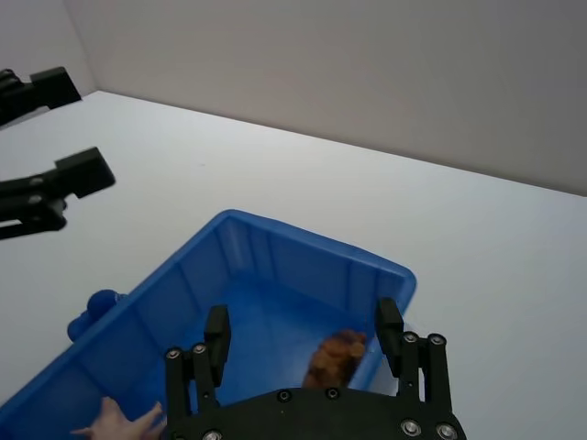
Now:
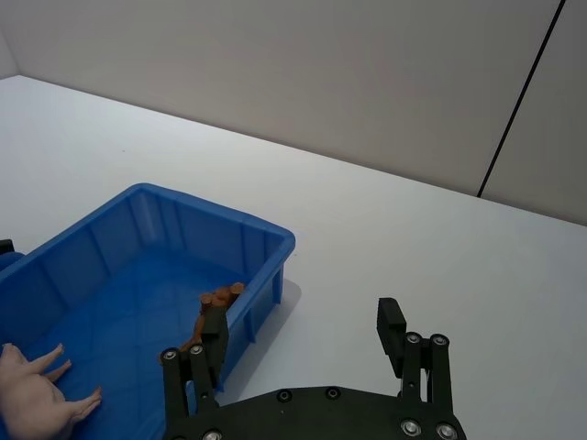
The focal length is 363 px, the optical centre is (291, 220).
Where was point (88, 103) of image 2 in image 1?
[162, 114]
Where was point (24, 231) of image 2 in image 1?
[111, 258]
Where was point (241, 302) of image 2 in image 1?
[366, 369]
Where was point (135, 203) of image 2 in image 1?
[223, 232]
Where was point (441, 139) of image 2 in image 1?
[574, 136]
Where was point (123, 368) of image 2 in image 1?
hidden
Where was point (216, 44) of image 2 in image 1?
[294, 43]
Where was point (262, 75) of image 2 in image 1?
[346, 74]
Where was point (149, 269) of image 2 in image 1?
[239, 304]
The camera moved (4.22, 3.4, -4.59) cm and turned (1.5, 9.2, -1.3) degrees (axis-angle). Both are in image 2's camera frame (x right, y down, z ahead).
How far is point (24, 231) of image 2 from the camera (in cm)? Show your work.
In image 1: (111, 258)
Lens distortion: small
Corrected for the turn = (111, 258) rotated by (-1.5, -9.2, 1.3) degrees = (30, 267)
Parallax in y = 267 - 231 = 36 px
Pixels from centre = 267 - 220 = 47 px
Depth = (focal length * move down - pixels from centre * move ahead) / parallax = (363 * 3.4 - 47 * (-4.59)) / 36 = (1234.2 - (-215.73)) / 36 = 1449.93 / 36 = 40.3 cm
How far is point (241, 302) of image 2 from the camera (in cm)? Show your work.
In image 1: (366, 369)
Lens distortion: small
Corrected for the turn = (366, 369) rotated by (-1.5, -9.2, 1.3) degrees = (304, 378)
Parallax in y = 378 - 302 = 76 px
Pixels from centre = 378 - 220 = 158 px
Depth = (focal length * move down - pixels from centre * move ahead) / parallax = (363 * 3.4 - 158 * (-4.59)) / 76 = (1234.2 - (-725.22)) / 76 = 1959.42 / 76 = 25.8 cm
